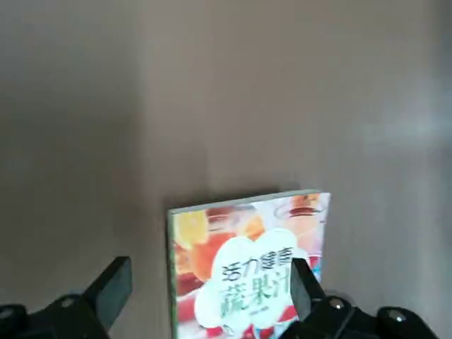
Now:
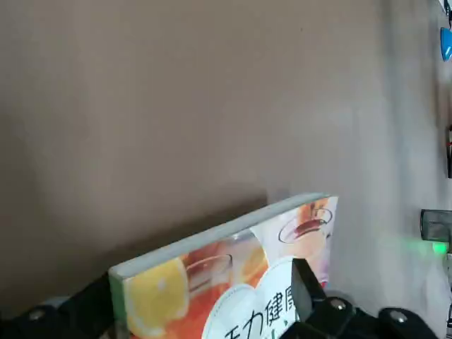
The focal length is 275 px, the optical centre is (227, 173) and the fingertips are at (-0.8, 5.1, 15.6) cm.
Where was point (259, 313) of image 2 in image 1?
[255, 260]
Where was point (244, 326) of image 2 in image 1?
[243, 264]
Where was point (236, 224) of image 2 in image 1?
[246, 197]
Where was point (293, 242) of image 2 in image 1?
[287, 219]
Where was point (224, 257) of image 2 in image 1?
[233, 217]
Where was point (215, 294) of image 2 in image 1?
[226, 237]
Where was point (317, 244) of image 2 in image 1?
[310, 225]
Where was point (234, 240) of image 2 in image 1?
[239, 207]
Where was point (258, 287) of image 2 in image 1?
[256, 242]
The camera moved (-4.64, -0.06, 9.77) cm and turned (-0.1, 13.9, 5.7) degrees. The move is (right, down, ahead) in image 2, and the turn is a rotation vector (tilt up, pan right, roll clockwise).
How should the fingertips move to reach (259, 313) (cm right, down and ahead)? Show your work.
In image 1: (255, 260)
Lens distortion: small
With the camera's turn undone = (255, 260) rotated by (0.1, -13.9, -5.7) degrees = (197, 260)
Shift in x = 197 − 259 = -62 px
Pixels from centre = 197 − 227 = -30 px
Depth = (focal length × move right − pixels from centre × move ahead) / shift = (275 × (-4.64) − (-30) × 9.77) / (-62) = (-1276 − (-293.1)) / (-62) = -982.9 / (-62) = 15.9 cm
Right of the camera = (x − centre x) × depth / focal length = (259 − 227) × 15.9 / 275 = 1.9 cm
Down from the camera = (y − centre y) × depth / focal length = (313 − 173) × 15.9 / 275 = 8.1 cm
Offset = (right, down, depth) − fingertips = (1.9, 8.1, 15.9) − (-0.8, 5.1, 15.6) = (2.7, 3.0, 0.3) cm
Between the fingers? no
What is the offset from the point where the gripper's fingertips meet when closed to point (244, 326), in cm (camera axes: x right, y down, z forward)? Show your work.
In image 1: (243, 264)
Lens distortion: small
With the camera's turn undone = (243, 264) rotated by (0.1, -13.9, -5.7) degrees = (185, 266)
Shift in y = 266 − 326 = -60 px
Pixels from centre = 266 − 173 = 93 px
Depth = (focal length × move down − pixels from centre × move ahead) / shift = (275 × (-0.06) − 93 × 9.77) / (-60) = (-16.5 − 908.61) / (-60) = -925.11 / (-60) = 15.4 cm
Right of the camera = (x − centre x) × depth / focal length = (244 − 227) × 15.4 / 275 = 1.0 cm
Down from the camera = (y − centre y) × depth / focal length = (326 − 173) × 15.4 / 275 = 8.6 cm
Offset = (right, down, depth) − fingertips = (1.0, 8.6, 15.4) − (-0.8, 5.1, 15.6) = (1.8, 3.5, -0.2) cm
Between the fingers? no
